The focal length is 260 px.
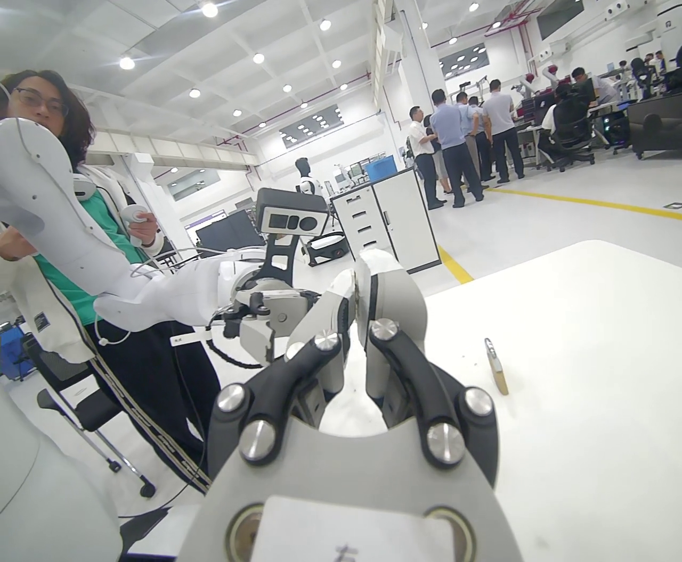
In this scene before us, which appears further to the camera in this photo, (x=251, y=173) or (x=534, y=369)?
(x=251, y=173)

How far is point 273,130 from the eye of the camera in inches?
239.46

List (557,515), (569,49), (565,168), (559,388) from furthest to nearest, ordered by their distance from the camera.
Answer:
(569,49), (565,168), (559,388), (557,515)

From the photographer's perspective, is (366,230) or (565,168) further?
(565,168)

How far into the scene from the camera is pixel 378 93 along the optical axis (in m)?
5.574

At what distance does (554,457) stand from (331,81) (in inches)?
280.18

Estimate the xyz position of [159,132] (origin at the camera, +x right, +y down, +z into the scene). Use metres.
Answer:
(-3.689, -2.702, 4.805)

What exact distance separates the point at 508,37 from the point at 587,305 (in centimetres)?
787.0

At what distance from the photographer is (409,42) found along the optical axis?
4105 millimetres

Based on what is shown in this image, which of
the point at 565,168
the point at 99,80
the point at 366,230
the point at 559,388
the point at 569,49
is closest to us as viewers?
the point at 559,388

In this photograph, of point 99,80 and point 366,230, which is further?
point 99,80

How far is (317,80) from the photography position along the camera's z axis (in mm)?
5177

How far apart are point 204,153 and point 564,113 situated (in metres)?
6.900

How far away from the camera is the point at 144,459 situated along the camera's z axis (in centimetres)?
147.8

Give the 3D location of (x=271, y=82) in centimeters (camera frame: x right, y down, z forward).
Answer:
(-140.1, -361.6, 479.0)

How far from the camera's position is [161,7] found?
2477 mm

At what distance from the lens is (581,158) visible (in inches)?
138.14

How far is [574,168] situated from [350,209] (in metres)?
3.753

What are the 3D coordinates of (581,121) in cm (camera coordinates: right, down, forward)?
(341.0, -209.4, 336.6)

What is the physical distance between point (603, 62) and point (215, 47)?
6.565m

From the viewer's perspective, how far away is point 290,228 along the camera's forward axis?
0.251m

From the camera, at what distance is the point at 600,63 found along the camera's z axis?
4022 mm

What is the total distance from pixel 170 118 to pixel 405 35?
14.645 ft
